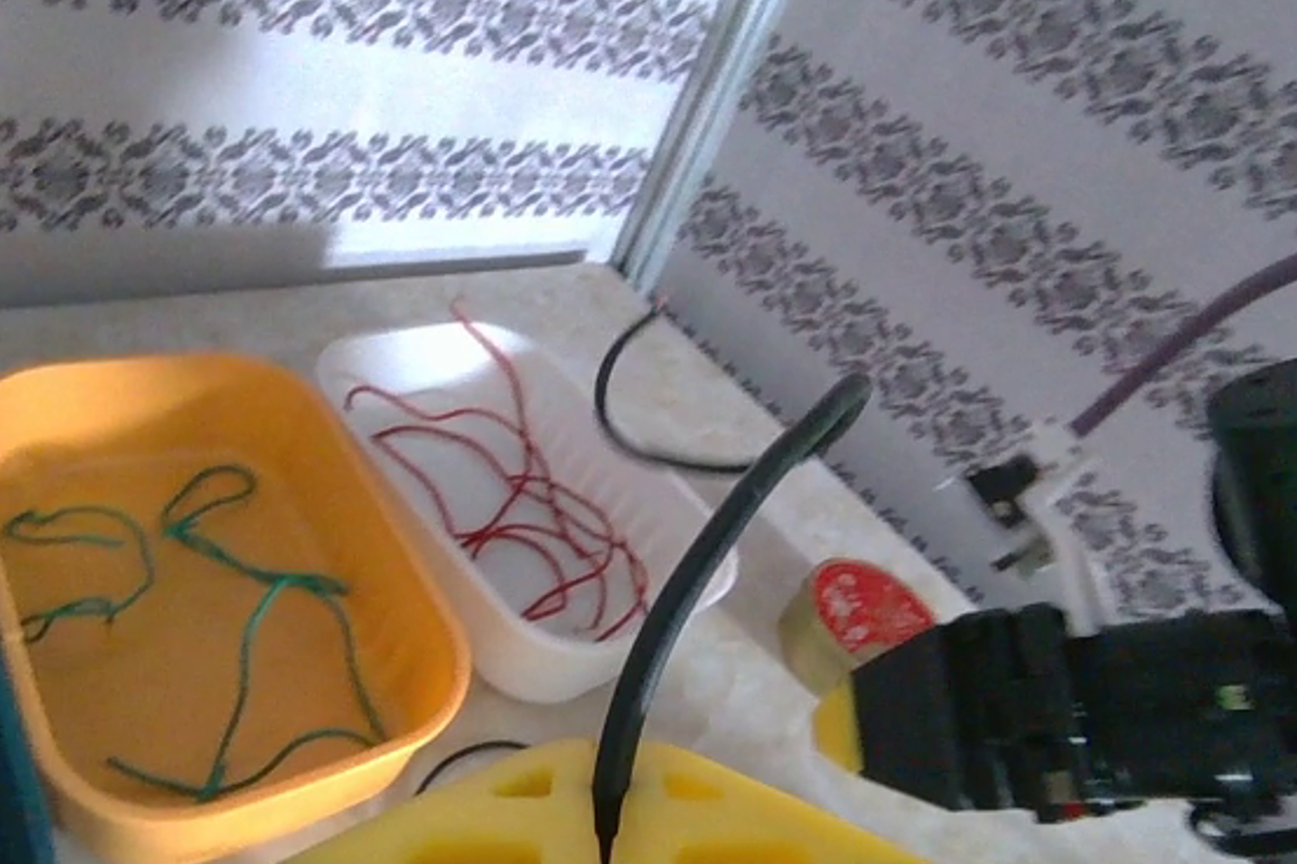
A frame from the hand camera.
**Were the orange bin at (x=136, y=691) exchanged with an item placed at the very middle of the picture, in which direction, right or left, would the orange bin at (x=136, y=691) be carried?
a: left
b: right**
b

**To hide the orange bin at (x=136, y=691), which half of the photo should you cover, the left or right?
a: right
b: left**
b

